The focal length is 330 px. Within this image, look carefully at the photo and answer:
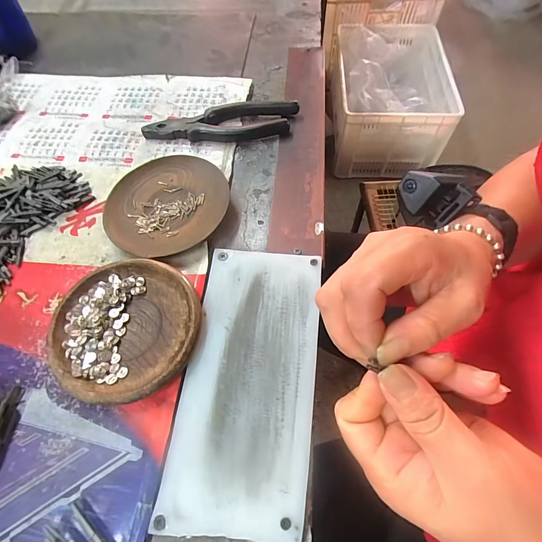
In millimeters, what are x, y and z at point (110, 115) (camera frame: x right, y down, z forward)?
(-194, -188, 399)

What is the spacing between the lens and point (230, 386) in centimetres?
23.4

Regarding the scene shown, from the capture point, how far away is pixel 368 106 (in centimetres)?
102.1

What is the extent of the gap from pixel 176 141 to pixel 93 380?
259 millimetres

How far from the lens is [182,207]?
31.7 centimetres

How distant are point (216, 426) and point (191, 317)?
0.078 m

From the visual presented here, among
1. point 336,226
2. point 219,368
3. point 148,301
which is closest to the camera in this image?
point 219,368

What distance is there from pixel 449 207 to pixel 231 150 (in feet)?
0.729

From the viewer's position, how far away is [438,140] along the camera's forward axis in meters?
1.043

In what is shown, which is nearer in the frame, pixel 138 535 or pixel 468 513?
pixel 468 513

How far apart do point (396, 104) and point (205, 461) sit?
3.732ft

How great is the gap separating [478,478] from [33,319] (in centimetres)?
32.0

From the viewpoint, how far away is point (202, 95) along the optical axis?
0.402 metres

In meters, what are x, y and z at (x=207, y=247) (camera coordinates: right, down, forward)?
(-0.056, -0.021, 0.295)

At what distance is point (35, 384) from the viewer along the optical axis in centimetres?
25.2

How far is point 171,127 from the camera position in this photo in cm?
36.1

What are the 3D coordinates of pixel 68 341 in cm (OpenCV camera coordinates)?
(-15.4, 5.3, 25.0)

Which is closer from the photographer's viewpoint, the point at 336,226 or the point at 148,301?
the point at 148,301

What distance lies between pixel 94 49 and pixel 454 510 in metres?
0.637

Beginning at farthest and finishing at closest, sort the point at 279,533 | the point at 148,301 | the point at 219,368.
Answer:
the point at 148,301 → the point at 219,368 → the point at 279,533

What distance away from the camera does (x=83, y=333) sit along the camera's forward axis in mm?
251

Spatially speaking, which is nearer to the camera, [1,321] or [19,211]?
[1,321]

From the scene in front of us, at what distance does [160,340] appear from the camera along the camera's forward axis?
25.4cm
